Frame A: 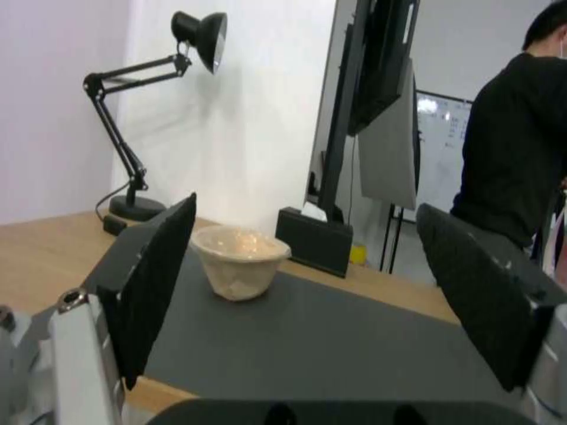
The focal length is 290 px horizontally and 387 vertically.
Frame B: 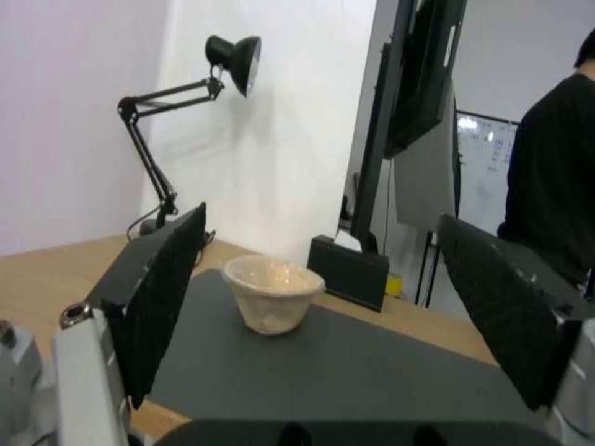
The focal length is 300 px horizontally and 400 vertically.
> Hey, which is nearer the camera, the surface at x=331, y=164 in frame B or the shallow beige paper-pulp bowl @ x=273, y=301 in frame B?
the shallow beige paper-pulp bowl @ x=273, y=301 in frame B
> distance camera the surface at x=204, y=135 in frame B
approx. 1005 millimeters
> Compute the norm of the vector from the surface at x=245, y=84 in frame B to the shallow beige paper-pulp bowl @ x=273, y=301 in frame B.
approx. 502 millimeters
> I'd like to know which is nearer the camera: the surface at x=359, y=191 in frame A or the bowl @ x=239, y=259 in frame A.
the bowl @ x=239, y=259 in frame A
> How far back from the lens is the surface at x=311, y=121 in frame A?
approx. 915 millimeters
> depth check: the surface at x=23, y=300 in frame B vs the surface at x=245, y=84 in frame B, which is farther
the surface at x=245, y=84 in frame B
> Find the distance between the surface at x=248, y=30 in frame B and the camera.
approx. 967 millimeters
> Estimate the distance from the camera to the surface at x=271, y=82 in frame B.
approx. 959 millimeters
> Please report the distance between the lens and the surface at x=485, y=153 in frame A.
approx. 1247 millimeters
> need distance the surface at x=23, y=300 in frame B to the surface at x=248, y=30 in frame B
approx. 811 millimeters
